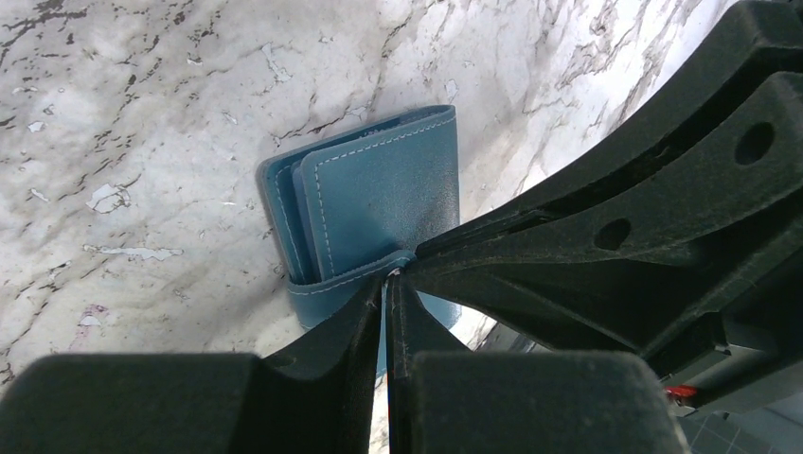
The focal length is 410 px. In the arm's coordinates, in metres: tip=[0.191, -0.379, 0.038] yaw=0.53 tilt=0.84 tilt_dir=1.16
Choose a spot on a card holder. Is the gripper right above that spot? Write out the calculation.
Card holder: at (379, 202)
Going straight down, the gripper lands at: (344, 258)
Gap right in the picture ≈ 0.003 m
Gap up in the picture ≈ 0.028 m
Picture right, in the arm's axes = (cos(yaw), sin(yaw)) = (cos(0.53), sin(0.53)) = (0.863, 0.506)
Picture up, in the arm's axes = (-sin(yaw), cos(yaw)) = (-0.506, 0.863)
Move = gap right · picture right + gap up · picture up = 0.003 · (0.863, 0.506) + 0.028 · (-0.506, 0.863) = (-0.012, 0.026) m
New position = tip + move = (0.191, -0.379) + (-0.012, 0.026) = (0.179, -0.353) m
Length of the move = √((-0.012)² + 0.026²) = 0.029 m
Lined up (within 0.02 m)? 0.029 ≥ 0.02, so no
